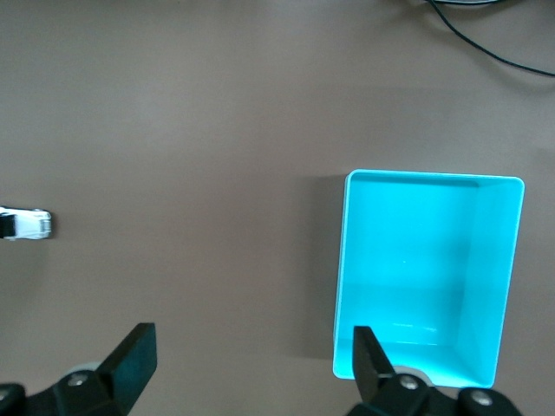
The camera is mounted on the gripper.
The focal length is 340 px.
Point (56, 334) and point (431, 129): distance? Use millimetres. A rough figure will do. 782mm
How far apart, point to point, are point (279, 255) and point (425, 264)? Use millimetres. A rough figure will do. 255mm
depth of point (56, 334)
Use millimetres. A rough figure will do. 643mm
